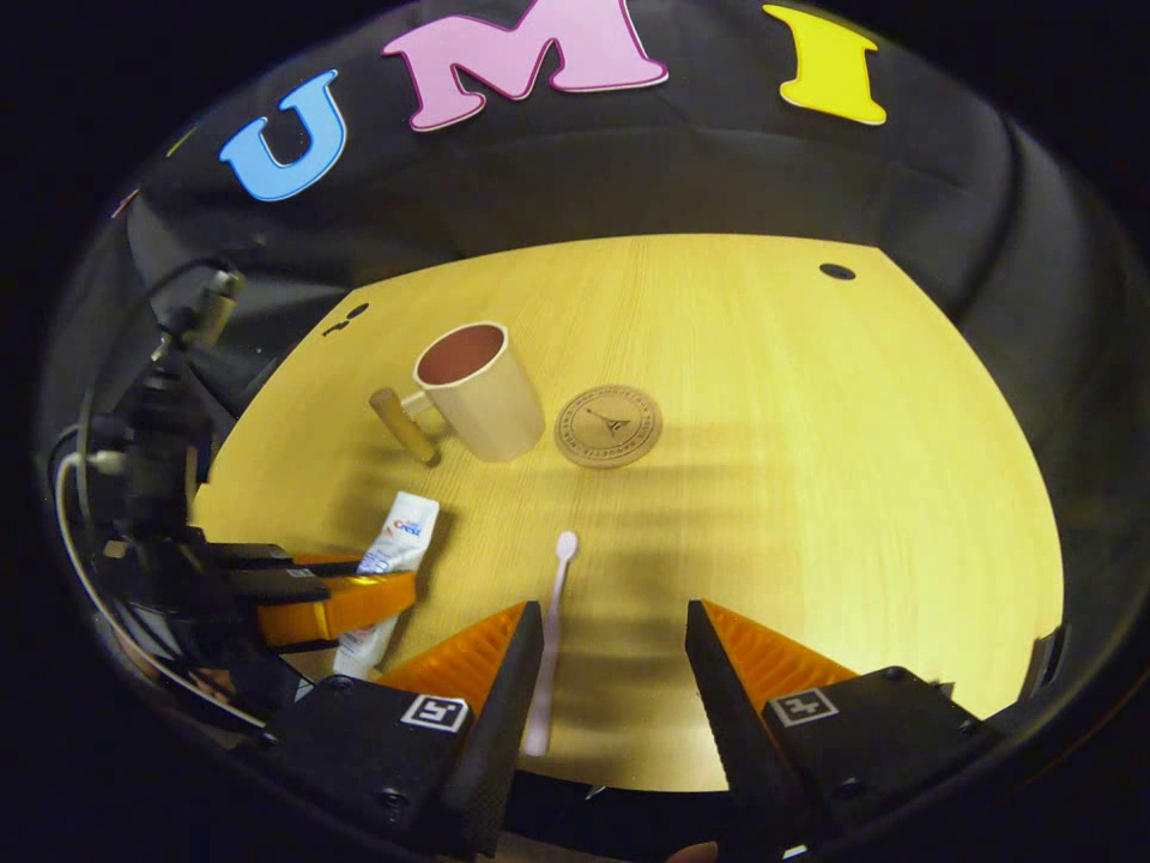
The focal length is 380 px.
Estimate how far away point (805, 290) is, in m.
0.403
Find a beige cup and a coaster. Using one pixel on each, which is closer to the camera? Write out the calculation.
Beige cup: at (494, 423), depth ≈ 28.3 cm
Coaster: at (611, 417), depth ≈ 32.4 cm
Depths: 28.3 < 32.4
Answer: beige cup
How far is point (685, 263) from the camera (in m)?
0.490
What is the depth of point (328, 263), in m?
0.586
